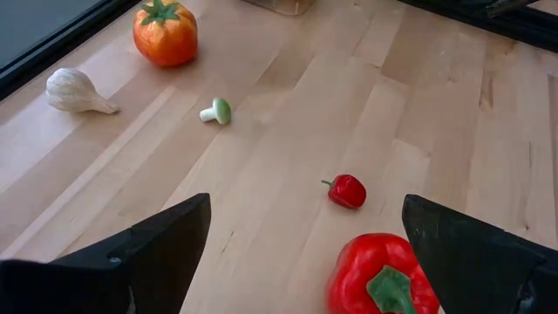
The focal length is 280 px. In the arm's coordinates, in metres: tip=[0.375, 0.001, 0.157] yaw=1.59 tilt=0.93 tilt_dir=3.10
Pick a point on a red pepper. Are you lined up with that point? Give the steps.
Red pepper: at (384, 275)
Spot straight below the gripper: (277, 283)
Offset right in the picture ≈ 0.065 m
Offset up in the picture ≈ -0.007 m, ignoring height (the point only appears above the landing spot because of the viewpoint)
Picture right, in the arm's axes = (cos(yaw), sin(yaw)) = (cos(1.59), sin(1.59)) = (-0.019, 1.000)
Picture up, in the arm's axes = (-sin(yaw), cos(yaw)) = (-1.000, -0.019)
Move = offset right × picture right + offset up × picture up = 0.065 × (-0.019, 1.000) + (-0.007) × (-1.000, -0.019) = (0.006, 0.065) m
Goal = tip + move = (0.375, 0.001) + (0.006, 0.065) = (0.381, 0.066) m
Length of the move = √(0.006² + 0.065²) = 0.065 m
Lined up (within 0.02 m)? 0.065 ≥ 0.02, so no
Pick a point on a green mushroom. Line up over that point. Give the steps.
Green mushroom: at (215, 112)
Spot straight below the gripper: (277, 283)
Offset right in the picture ≈ -0.073 m
Offset up in the picture ≈ 0.172 m
Picture right, in the arm's axes = (cos(yaw), sin(yaw)) = (cos(1.59), sin(1.59)) = (-0.019, 1.000)
Picture up, in the arm's axes = (-sin(yaw), cos(yaw)) = (-1.000, -0.019)
Move = offset right × picture right + offset up × picture up = -0.073 × (-0.019, 1.000) + 0.172 × (-1.000, -0.019) = (-0.171, -0.076) m
Goal = tip + move = (0.375, 0.001) + (-0.171, -0.076) = (0.204, -0.075) m
Length of the move = √((-0.171)² + (-0.076)²) = 0.187 m
Lined up already (within 0.02 m)? 0.187 ≥ 0.02, so no
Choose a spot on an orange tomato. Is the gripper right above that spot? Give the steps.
Orange tomato: at (164, 34)
Spot straight below the gripper: (277, 283)
Offset right in the picture ≈ -0.140 m
Offset up in the picture ≈ 0.258 m
Picture right, in the arm's axes = (cos(yaw), sin(yaw)) = (cos(1.59), sin(1.59)) = (-0.019, 1.000)
Picture up, in the arm's axes = (-sin(yaw), cos(yaw)) = (-1.000, -0.019)
Move = offset right × picture right + offset up × picture up = -0.140 × (-0.019, 1.000) + 0.258 × (-1.000, -0.019) = (-0.255, -0.145) m
Goal = tip + move = (0.375, 0.001) + (-0.255, -0.145) = (0.120, -0.144) m
Length of the move = √((-0.255)² + (-0.145)²) = 0.293 m
Lined up (within 0.02 m)? 0.293 ≥ 0.02, so no
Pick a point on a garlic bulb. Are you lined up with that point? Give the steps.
Garlic bulb: at (77, 91)
Spot straight below the gripper: (277, 283)
Offset right in the picture ≈ -0.219 m
Offset up in the picture ≈ 0.178 m
Picture right, in the arm's axes = (cos(yaw), sin(yaw)) = (cos(1.59), sin(1.59)) = (-0.019, 1.000)
Picture up, in the arm's axes = (-sin(yaw), cos(yaw)) = (-1.000, -0.019)
Move = offset right × picture right + offset up × picture up = -0.219 × (-0.019, 1.000) + 0.178 × (-1.000, -0.019) = (-0.174, -0.222) m
Goal = tip + move = (0.375, 0.001) + (-0.174, -0.222) = (0.201, -0.221) m
Length of the move = √((-0.174)² + (-0.222)²) = 0.282 m
Lined up (within 0.02 m)? 0.282 ≥ 0.02, so no
